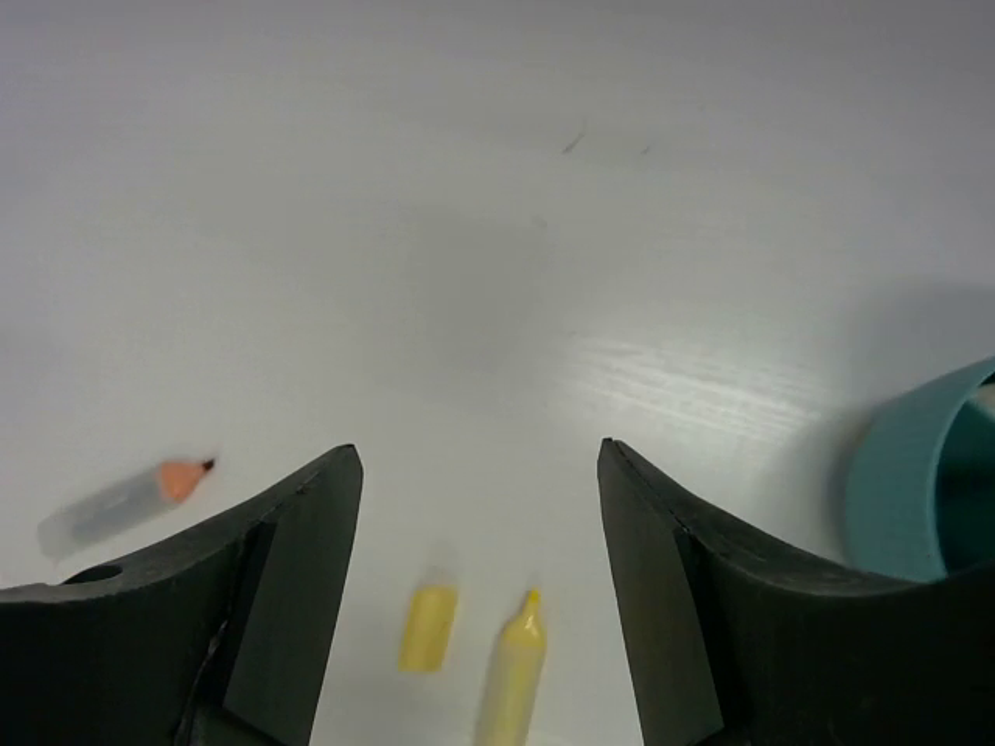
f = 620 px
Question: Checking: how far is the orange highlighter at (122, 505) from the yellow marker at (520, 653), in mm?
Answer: ~233 mm

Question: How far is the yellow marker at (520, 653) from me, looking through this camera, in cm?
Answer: Its depth is about 30.1 cm.

